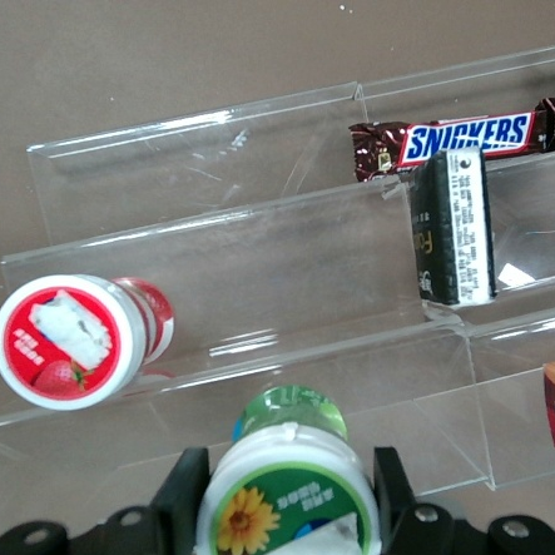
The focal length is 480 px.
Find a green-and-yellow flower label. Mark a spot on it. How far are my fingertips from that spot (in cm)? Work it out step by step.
Where the fingertips would meet: pixel (292, 467), depth: about 15.5 cm
Green-and-yellow flower label: pixel (288, 515), depth: about 13.4 cm
Forward = object depth - fingertip depth = 13.4 - 15.5 = -2.1 cm
Right of the fingertips: about 0.0 cm
Down from the fingertips: about 0.6 cm
Distance = sqrt(forward^2 + right^2 + down^2) = sqrt((-2.1)^2 + 0.0^2 + 0.6^2) = 2.2 cm
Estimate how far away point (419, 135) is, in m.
0.32
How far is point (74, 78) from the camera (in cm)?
34.9
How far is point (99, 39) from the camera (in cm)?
34.9
